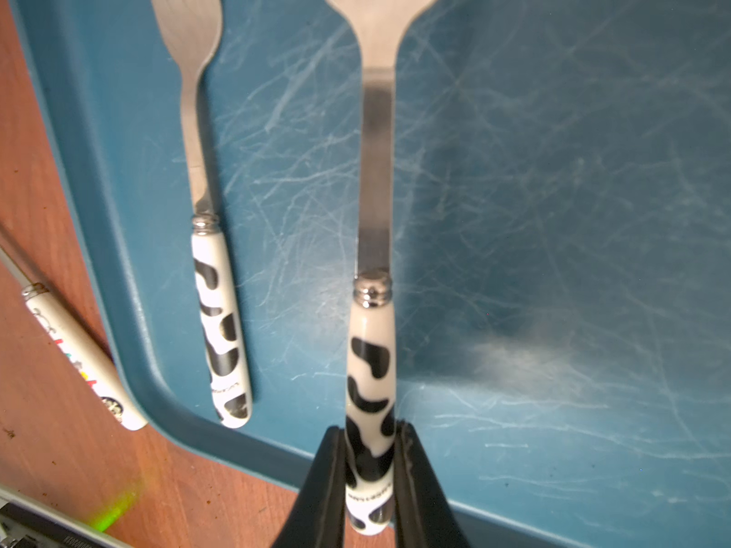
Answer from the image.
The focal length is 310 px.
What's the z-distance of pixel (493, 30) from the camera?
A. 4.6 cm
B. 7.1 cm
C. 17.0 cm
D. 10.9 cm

B.

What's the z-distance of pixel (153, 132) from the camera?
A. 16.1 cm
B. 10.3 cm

B.

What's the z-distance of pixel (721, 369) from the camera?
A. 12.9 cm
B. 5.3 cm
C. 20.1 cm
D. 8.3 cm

D.

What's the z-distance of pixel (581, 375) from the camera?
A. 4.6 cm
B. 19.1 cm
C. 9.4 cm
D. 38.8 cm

C.

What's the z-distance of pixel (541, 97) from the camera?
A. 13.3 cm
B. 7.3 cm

B.

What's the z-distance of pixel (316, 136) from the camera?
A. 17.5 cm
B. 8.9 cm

B.

